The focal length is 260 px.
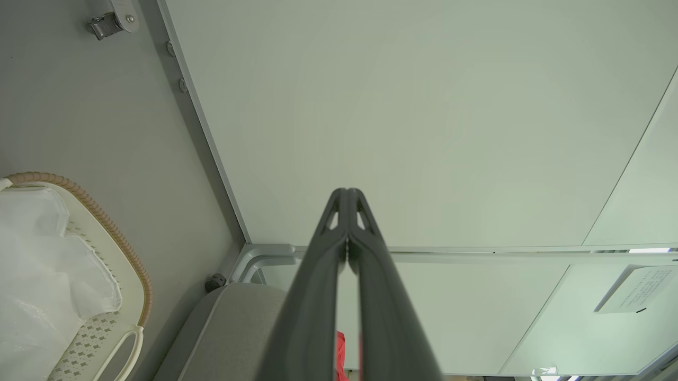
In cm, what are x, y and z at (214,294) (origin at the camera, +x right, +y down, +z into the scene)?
(-34.6, 31.2, 69.8)

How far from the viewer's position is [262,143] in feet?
2.335

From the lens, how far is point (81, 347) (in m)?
0.361

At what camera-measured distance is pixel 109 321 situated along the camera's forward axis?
39.1 centimetres

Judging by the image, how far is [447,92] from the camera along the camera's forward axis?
57.9 centimetres

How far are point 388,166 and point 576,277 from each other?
2.402ft

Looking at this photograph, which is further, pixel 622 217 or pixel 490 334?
pixel 490 334

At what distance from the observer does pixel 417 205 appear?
0.768m

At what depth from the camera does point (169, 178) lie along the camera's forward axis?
2.137 ft

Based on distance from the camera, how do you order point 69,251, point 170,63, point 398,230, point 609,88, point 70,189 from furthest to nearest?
point 398,230 → point 170,63 → point 609,88 → point 69,251 → point 70,189

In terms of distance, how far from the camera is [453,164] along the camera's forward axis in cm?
67.7

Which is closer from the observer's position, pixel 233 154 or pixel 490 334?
pixel 233 154

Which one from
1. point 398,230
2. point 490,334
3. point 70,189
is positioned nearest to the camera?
point 70,189

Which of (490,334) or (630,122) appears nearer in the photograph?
(630,122)

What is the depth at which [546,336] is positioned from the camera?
1028 mm

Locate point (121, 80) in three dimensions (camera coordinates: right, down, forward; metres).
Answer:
(-0.460, -0.211, 0.523)

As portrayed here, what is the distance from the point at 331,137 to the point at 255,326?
505 mm

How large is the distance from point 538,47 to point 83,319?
954 mm

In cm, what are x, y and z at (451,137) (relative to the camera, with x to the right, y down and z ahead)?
(27.3, -10.8, 63.6)

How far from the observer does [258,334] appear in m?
0.594

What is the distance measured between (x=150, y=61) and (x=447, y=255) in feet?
3.228

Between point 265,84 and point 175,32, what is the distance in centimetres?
22.9

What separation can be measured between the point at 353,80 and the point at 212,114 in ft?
1.247
